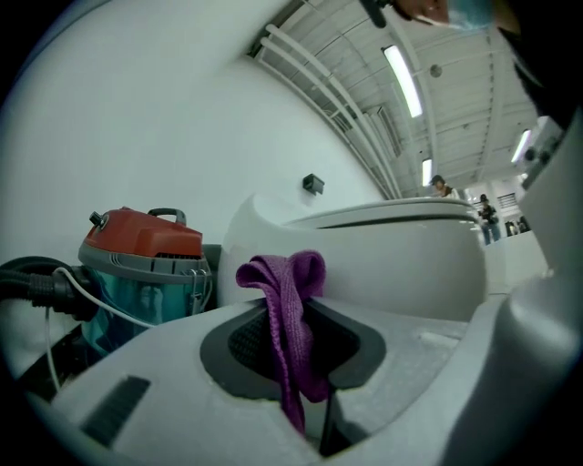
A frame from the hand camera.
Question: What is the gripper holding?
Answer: A purple cloth

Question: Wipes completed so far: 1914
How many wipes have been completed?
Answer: 1914 wipes

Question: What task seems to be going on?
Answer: Cleaning a toilet

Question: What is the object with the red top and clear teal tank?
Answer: It looks like a wet vacuum cleaner.

Question: Find out if the purple cloth seen at x=286, y=308 is farther than 8 inches from the camera
Write 1 for yes and 0 for no.
Answer: 0

